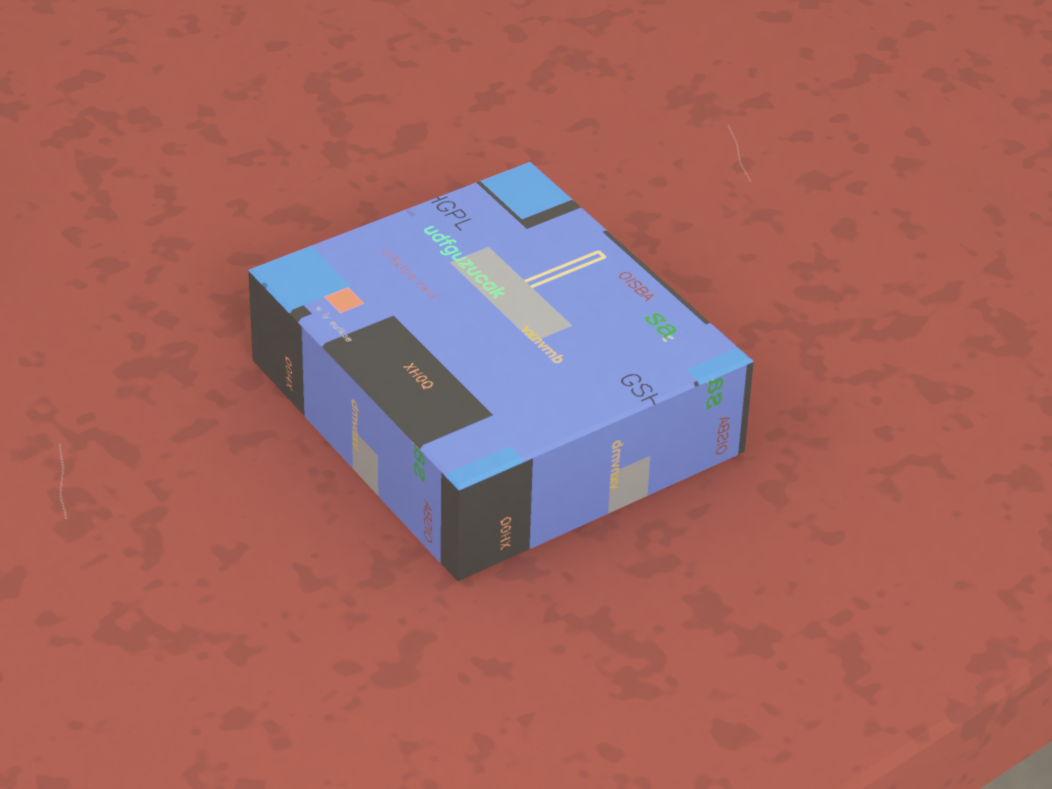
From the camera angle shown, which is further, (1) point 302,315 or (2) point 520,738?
(1) point 302,315

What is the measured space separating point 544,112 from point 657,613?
17.8cm

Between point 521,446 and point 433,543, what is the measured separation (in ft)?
0.096

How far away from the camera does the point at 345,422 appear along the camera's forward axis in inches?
24.68

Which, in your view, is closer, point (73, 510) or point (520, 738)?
point (520, 738)

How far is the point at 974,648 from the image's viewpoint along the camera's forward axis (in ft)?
1.961

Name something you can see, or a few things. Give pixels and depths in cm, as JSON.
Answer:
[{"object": "box", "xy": [498, 366], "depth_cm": 61.9}]

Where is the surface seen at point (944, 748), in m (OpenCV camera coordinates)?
(0.083, 0.070, 0.585)

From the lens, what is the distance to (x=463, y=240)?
0.651m

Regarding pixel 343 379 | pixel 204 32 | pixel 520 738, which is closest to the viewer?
pixel 520 738

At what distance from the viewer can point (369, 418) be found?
61.5cm

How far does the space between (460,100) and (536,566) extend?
16.9cm

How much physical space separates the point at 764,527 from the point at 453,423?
0.072 meters

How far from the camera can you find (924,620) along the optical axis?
0.603m

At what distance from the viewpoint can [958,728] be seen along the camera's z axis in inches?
23.00

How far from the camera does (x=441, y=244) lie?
2.132 ft

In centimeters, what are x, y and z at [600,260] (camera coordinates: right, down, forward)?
(1.6, -2.9, 64.7)

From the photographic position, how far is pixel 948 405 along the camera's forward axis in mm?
655
